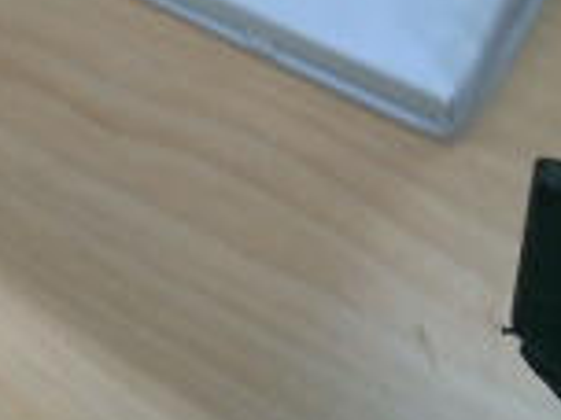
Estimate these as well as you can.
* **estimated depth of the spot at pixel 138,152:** 0.21 metres.
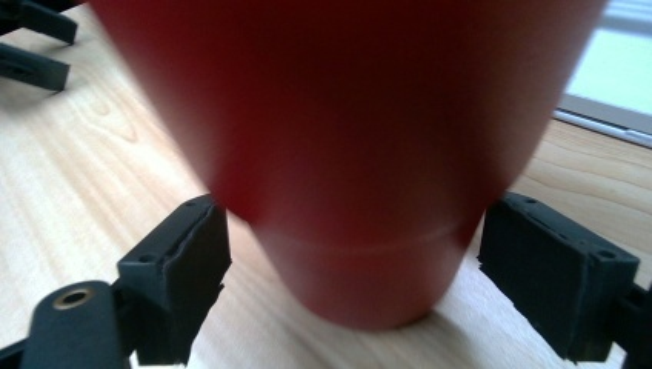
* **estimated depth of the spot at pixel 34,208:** 0.18 metres.
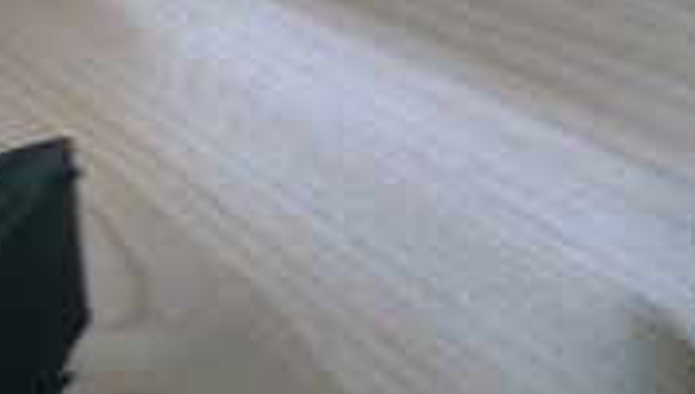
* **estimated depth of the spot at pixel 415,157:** 0.13 metres.
